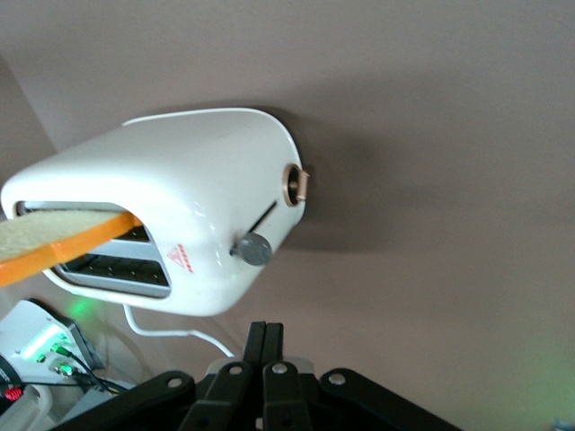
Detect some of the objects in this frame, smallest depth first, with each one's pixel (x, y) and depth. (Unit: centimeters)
1. bread slice: [33, 242]; 19.9 cm
2. white toaster: [213, 193]; 22.6 cm

